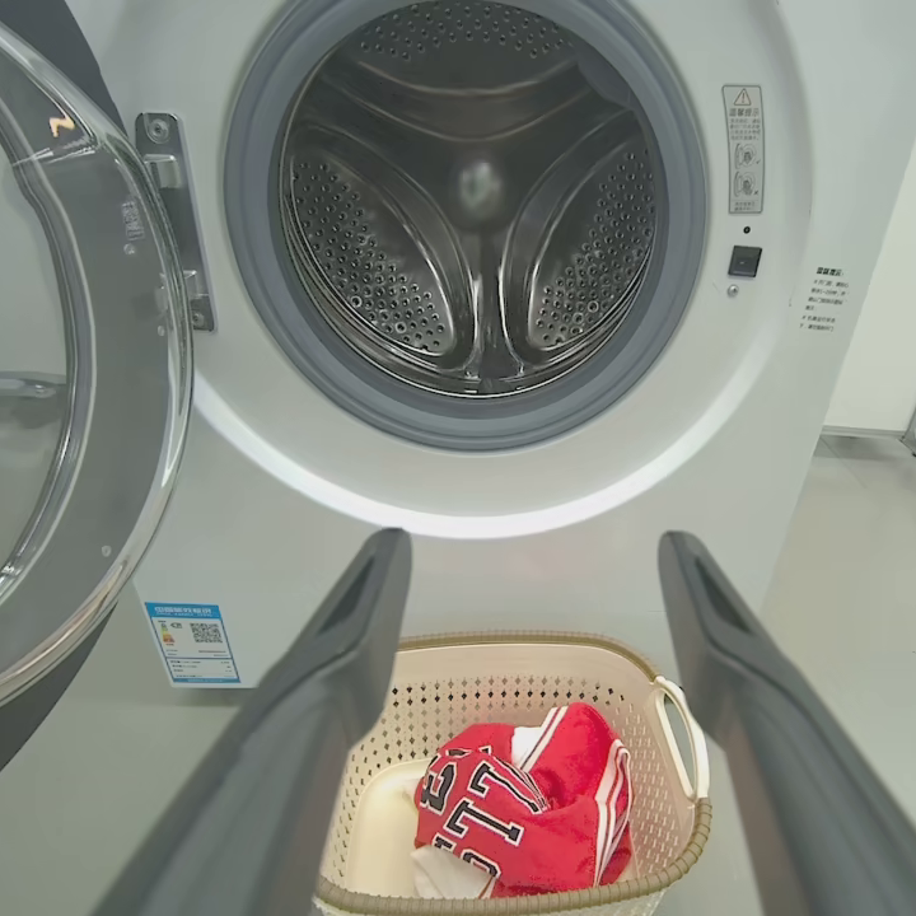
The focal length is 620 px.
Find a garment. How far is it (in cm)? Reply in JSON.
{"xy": [524, 786], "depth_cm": 45.2}
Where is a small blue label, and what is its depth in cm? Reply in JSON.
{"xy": [191, 631], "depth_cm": 57.2}
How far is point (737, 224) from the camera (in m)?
0.434
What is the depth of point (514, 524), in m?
0.540
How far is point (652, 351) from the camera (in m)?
0.476
